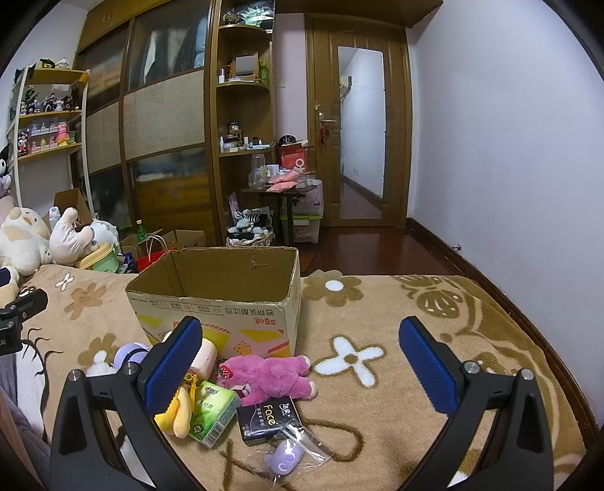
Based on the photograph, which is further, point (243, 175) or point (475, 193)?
point (243, 175)

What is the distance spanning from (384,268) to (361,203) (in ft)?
2.635

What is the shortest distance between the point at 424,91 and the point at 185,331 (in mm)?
2217

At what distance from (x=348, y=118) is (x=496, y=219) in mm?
1394

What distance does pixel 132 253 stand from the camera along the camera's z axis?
1.015 m

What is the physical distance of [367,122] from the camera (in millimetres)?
1720

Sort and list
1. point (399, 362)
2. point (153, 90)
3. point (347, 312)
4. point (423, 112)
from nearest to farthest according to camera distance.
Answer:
point (399, 362) < point (347, 312) < point (153, 90) < point (423, 112)

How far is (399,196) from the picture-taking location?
1965 mm

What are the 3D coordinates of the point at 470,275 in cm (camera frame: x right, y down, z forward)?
(107.0, 15.8, 118.0)

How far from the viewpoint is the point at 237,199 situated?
155.2cm

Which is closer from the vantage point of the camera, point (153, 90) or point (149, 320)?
point (149, 320)

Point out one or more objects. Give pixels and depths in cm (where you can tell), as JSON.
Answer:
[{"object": "cardboard box", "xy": [227, 302], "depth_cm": 24.6}, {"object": "pink bear", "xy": [268, 376], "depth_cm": 23.4}, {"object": "green tissue pack", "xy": [213, 414], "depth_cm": 18.7}, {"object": "clear bag", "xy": [289, 455]}]

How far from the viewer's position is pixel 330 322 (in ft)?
1.197

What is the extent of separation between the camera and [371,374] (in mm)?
265

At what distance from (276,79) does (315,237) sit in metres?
1.343

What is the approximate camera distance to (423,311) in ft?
1.190

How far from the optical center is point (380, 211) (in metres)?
2.059

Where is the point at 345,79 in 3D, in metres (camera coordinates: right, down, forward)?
(0.376, -1.446, 1.555)
